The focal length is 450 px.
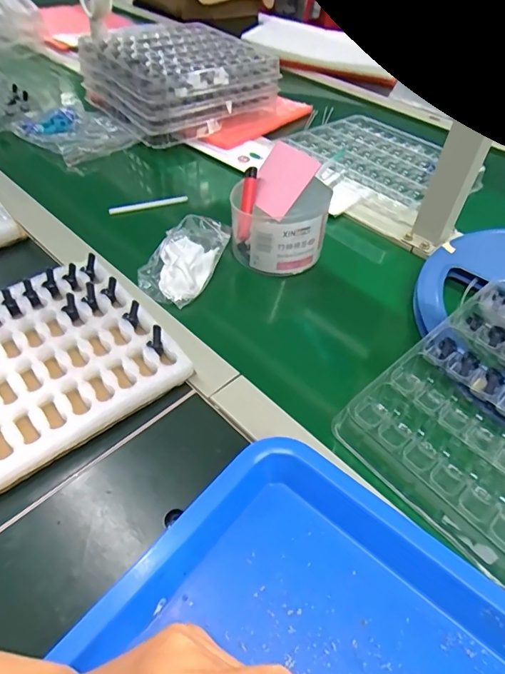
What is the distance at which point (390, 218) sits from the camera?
0.58 m

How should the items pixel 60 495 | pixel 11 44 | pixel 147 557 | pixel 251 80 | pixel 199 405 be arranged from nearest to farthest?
1. pixel 147 557
2. pixel 60 495
3. pixel 199 405
4. pixel 251 80
5. pixel 11 44

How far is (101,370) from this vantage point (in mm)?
379

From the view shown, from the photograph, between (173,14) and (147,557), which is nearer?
(147,557)

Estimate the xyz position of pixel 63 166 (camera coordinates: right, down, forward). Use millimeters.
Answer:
(-281, -254, 663)

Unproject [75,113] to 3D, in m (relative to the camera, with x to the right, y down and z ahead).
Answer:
(-0.291, -0.368, 0.737)

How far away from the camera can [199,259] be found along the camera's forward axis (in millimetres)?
498

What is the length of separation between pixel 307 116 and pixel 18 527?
767mm

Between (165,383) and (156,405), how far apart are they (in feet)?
0.07

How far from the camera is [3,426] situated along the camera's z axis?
0.34 metres

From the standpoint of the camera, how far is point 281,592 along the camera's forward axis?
0.29 metres

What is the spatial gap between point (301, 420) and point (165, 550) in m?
0.40

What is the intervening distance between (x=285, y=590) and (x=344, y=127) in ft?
2.31

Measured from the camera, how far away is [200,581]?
0.29 metres

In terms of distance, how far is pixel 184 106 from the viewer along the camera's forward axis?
675 mm

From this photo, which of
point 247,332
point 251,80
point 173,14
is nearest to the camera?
point 247,332

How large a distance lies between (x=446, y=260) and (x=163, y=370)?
0.35 metres

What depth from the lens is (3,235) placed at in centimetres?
50.6

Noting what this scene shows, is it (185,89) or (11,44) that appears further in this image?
(11,44)

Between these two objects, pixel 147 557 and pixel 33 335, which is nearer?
pixel 147 557

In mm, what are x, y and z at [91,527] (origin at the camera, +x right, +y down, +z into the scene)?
(-114, 135, 316)

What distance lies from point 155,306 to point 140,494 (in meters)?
0.19

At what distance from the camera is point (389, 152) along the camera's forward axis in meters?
0.71
